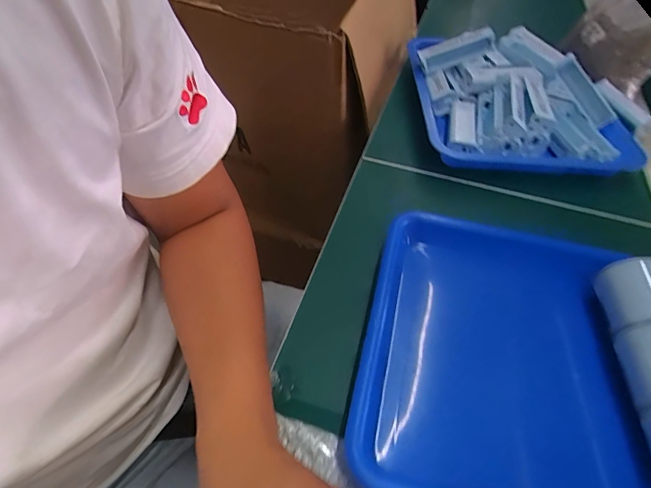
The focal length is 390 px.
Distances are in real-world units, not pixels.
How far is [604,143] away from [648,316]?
26.6cm

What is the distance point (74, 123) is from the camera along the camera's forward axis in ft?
0.660

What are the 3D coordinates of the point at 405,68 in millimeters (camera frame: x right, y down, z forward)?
(124, -270, 599)

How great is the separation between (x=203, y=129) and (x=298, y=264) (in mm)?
528

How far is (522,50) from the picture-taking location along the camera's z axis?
0.609 metres

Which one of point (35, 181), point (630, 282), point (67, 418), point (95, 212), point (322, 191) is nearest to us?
point (35, 181)

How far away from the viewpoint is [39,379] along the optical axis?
24.9cm

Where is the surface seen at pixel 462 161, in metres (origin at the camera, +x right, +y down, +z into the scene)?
(0.164, -0.099, 0.462)

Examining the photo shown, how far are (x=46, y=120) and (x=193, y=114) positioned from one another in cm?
10.6

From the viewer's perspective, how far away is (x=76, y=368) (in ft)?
0.893

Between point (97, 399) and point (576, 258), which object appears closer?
point (97, 399)

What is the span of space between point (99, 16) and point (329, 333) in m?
0.538

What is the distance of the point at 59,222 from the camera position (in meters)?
0.209

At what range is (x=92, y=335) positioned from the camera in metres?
0.285

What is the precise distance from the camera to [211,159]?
0.305 meters

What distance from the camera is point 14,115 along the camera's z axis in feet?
0.578

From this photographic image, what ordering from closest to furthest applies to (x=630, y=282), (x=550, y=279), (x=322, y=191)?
(x=630, y=282), (x=550, y=279), (x=322, y=191)

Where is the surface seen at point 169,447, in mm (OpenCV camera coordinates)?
(-156, 204, 383)

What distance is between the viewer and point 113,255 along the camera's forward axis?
258 mm

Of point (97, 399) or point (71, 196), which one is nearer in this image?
point (71, 196)

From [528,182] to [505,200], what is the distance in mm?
31

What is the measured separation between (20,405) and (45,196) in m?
0.137
